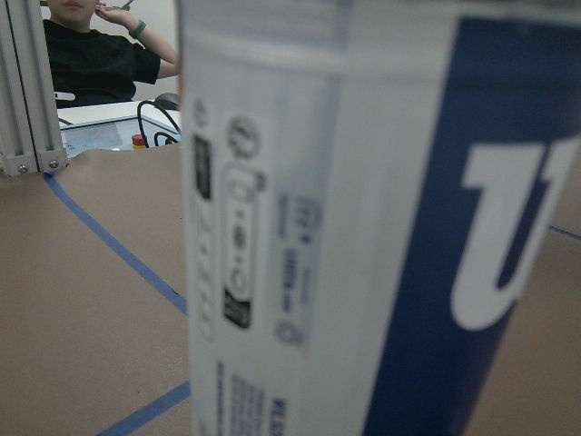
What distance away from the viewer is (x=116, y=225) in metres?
0.409

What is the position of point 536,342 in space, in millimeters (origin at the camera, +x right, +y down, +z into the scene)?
(180, 90, 307)

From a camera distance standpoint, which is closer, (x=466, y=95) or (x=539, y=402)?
(x=466, y=95)

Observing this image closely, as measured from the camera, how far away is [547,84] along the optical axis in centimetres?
10.4

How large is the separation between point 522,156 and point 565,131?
0.056 meters

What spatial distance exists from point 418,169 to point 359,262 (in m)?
0.025

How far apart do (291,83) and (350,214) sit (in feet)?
0.115

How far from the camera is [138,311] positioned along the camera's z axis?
0.304 m

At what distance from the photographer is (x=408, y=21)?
0.320 ft

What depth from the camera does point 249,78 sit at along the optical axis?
0.330ft

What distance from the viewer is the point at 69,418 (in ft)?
0.736

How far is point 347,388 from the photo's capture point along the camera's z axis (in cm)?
8.5

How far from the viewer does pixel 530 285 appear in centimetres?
37.3

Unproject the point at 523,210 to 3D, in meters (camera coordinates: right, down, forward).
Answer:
(0.075, -0.003, 0.136)

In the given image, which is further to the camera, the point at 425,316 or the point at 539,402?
the point at 539,402

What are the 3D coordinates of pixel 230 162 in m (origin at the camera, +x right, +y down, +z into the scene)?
(-0.012, -0.012, 0.084)

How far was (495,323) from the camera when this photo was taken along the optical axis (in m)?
0.106

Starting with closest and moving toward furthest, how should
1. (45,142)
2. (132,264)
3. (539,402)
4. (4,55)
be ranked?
(539,402) → (132,264) → (4,55) → (45,142)

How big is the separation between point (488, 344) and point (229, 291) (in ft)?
0.211

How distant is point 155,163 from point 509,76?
0.515m

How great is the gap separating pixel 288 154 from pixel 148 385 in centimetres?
19.7

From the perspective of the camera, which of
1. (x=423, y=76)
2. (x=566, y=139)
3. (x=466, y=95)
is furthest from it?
(x=566, y=139)

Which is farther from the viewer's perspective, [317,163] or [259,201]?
[317,163]
